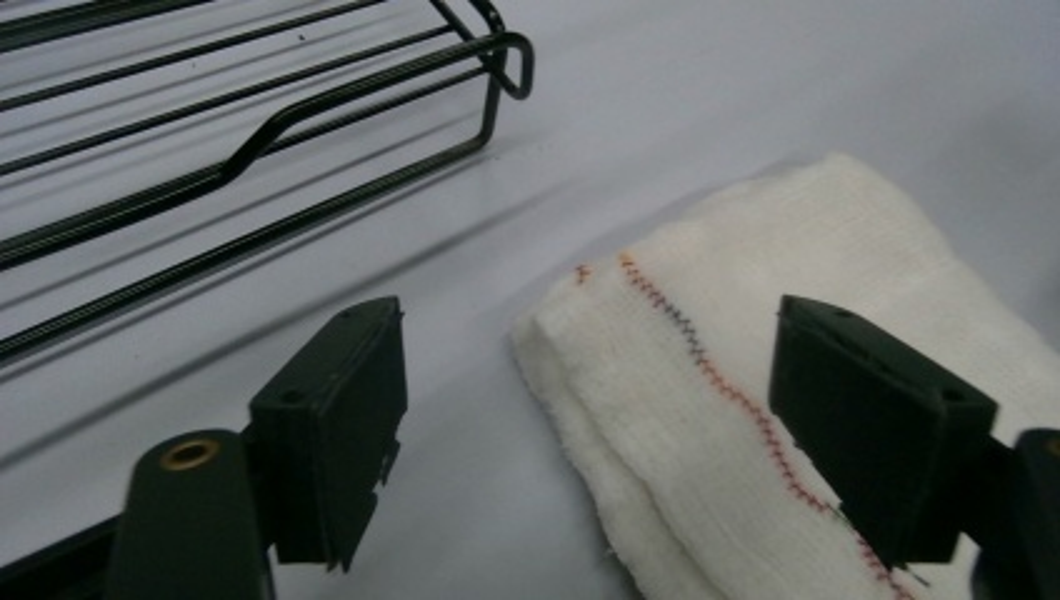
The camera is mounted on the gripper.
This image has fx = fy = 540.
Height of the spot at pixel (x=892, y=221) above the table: 1.9 cm
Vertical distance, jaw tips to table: 3.2 cm
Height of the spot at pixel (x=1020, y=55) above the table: 0.0 cm
